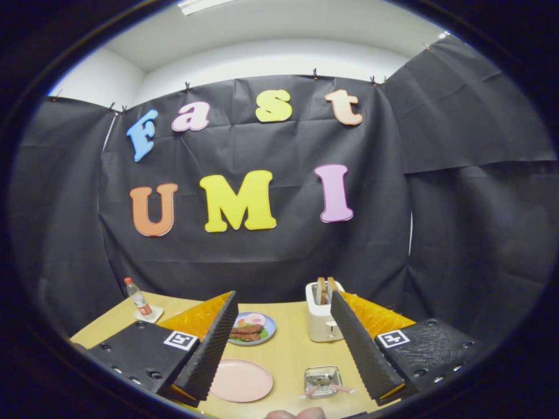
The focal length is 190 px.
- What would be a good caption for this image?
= A gripper reaches toward a breakfast-style table beneath colourful letters on a black curtain.
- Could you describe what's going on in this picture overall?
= A fisheye view shows a light wooden table with plates, a white toaster and a bottle in front of a black fabric backdrop. Colourful letters are fixed to the backdrop, and two dark gripper fingers with orange parts reach in from the bottom.
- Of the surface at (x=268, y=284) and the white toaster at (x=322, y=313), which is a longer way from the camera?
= surface at (x=268, y=284)
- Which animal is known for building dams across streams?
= Beavers are known for building dams across streams.
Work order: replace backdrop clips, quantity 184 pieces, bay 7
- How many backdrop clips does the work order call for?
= The work order calls for 184 pieces.
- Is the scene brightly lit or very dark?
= Brightly lit, with dark corners
